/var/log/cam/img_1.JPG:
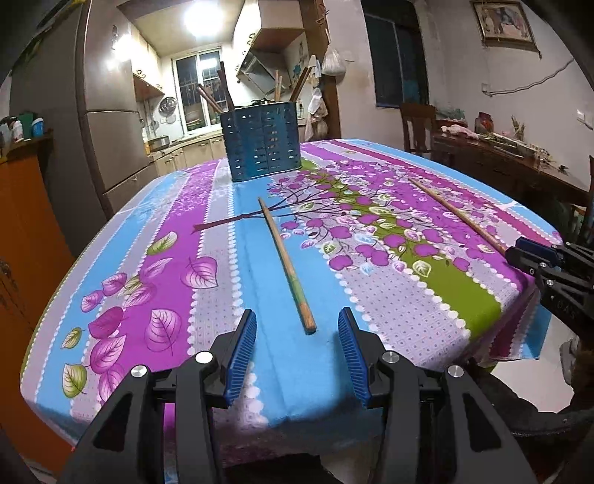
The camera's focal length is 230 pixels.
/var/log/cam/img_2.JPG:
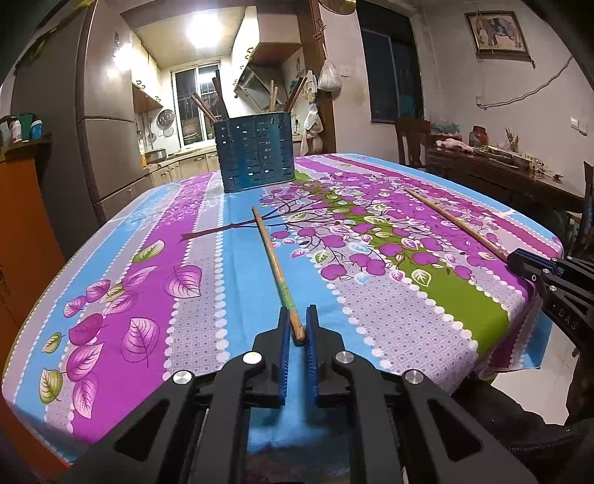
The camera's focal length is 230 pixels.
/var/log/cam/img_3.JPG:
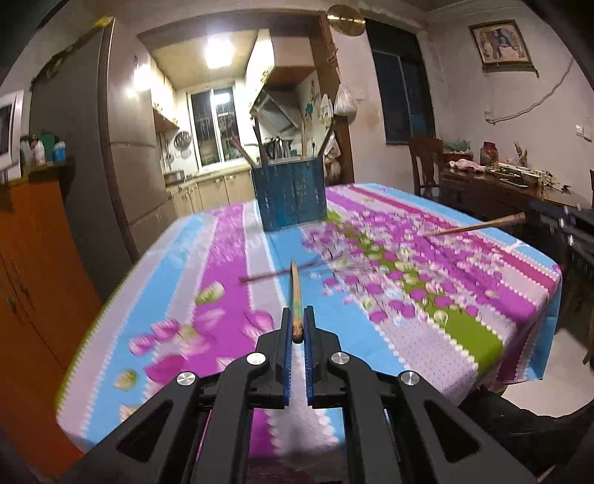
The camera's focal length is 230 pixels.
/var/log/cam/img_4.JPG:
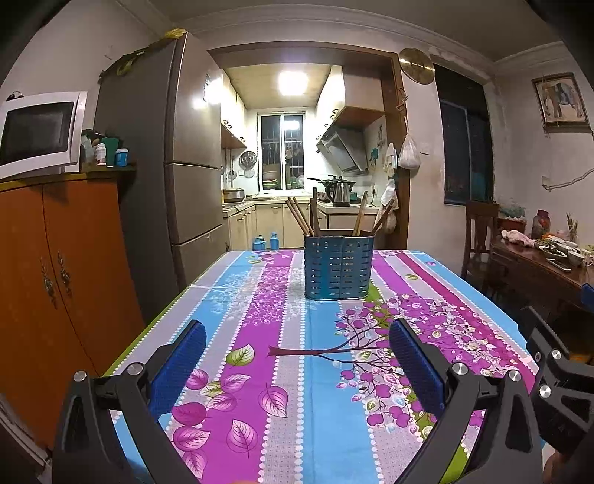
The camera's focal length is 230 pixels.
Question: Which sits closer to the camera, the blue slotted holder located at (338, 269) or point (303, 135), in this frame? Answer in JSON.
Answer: {"value": "blue slotted holder located at (338, 269)"}

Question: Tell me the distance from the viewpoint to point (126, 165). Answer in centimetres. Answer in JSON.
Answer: {"value_cm": 72.7}

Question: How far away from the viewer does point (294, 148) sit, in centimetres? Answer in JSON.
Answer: {"value_cm": 356.6}

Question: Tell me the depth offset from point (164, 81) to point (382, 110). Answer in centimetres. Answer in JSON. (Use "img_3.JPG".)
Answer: {"value_cm": -30.5}

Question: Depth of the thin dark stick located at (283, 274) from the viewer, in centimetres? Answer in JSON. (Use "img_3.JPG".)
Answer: {"value_cm": 32.4}

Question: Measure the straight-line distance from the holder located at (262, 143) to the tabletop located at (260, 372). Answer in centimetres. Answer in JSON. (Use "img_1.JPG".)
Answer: {"value_cm": 39.6}

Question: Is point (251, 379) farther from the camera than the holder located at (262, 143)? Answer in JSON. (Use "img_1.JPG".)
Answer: {"value": false}

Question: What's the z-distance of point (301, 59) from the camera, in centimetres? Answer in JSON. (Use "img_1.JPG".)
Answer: {"value_cm": 151.3}

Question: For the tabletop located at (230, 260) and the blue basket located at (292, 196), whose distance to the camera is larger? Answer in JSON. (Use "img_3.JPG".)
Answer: {"value": "blue basket"}

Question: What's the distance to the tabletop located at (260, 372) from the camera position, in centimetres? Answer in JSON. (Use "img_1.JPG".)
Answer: {"value_cm": 11.6}

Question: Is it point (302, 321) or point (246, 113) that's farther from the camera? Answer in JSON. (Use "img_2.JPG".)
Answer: {"value": "point (246, 113)"}

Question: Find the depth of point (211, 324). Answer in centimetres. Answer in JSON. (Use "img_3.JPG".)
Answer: {"value_cm": 24.3}

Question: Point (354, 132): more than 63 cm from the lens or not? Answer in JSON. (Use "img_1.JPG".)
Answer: {"value": true}

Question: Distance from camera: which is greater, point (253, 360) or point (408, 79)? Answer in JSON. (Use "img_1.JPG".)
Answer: {"value": "point (408, 79)"}

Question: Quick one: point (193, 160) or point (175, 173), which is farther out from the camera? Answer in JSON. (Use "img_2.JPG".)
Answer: {"value": "point (193, 160)"}

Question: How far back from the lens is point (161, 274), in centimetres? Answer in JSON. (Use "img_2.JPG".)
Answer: {"value_cm": 19.4}

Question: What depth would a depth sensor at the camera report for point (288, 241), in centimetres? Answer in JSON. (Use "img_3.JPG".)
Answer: {"value_cm": 42.9}

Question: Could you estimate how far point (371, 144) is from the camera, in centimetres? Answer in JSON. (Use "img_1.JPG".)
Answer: {"value_cm": 66.8}

